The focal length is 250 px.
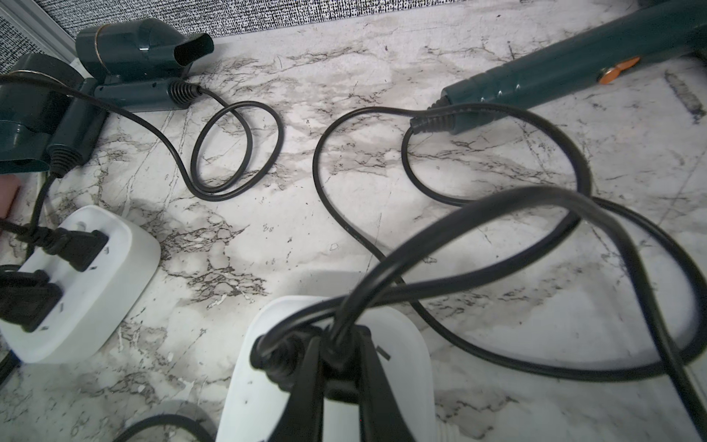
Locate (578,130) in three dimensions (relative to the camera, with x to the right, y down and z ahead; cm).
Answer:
(16.6, -5.5, 17.5)

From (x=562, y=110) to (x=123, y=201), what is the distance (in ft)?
1.33

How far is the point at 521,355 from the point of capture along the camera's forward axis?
0.418 ft

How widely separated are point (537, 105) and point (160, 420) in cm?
32.7

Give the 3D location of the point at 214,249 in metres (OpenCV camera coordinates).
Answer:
(-0.106, 0.027, 0.202)

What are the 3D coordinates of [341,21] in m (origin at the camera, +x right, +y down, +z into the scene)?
(-0.004, -0.226, 0.312)

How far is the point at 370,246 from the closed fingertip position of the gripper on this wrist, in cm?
8.3

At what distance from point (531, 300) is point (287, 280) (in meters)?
0.15

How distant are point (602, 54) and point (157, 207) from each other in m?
0.37

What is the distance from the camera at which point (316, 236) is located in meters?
0.19

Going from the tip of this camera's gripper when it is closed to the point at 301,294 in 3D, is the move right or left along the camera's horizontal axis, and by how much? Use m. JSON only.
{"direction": "left", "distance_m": 0.030}

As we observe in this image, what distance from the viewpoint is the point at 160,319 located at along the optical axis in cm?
18.5

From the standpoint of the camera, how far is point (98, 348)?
184 mm

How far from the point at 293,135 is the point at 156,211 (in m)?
0.15

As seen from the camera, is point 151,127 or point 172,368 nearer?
point 172,368

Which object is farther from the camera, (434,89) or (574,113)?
(434,89)

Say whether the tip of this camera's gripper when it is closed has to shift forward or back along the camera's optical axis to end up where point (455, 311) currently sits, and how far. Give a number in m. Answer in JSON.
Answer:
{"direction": "forward", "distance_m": 0.048}

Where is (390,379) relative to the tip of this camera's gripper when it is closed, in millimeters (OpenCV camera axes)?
(20, 17, 13)

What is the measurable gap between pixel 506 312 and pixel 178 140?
339mm

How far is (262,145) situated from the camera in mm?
244

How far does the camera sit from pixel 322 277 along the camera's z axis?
17.1 cm

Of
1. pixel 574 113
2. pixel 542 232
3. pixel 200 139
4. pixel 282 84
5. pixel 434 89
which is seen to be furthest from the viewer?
pixel 282 84

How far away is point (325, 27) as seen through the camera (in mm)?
314

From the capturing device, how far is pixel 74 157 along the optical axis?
0.947ft

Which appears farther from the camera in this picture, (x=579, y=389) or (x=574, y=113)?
(x=574, y=113)

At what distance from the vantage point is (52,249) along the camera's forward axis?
0.554 feet

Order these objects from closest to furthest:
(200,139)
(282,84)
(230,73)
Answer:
(200,139)
(282,84)
(230,73)
